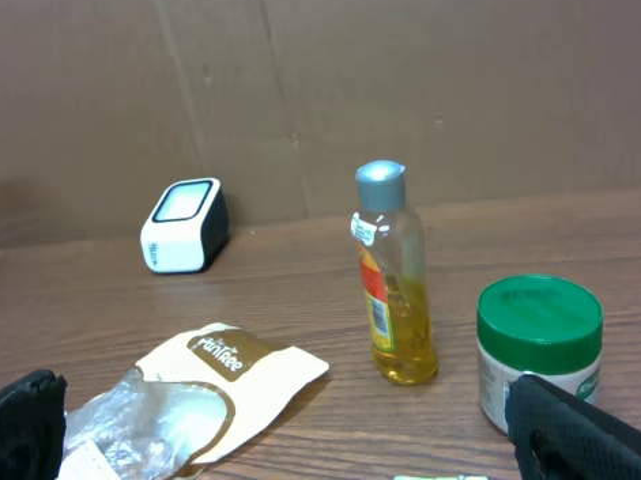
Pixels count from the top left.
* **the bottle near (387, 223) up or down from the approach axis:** down
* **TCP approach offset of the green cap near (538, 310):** 5.5 inches
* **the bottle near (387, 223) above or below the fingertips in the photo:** above
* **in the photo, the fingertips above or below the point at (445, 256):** below
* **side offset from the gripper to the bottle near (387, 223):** 2.2 inches right
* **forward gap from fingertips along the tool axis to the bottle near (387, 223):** 7.5 inches
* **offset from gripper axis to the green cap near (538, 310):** 5.4 inches right and 2.9 inches down
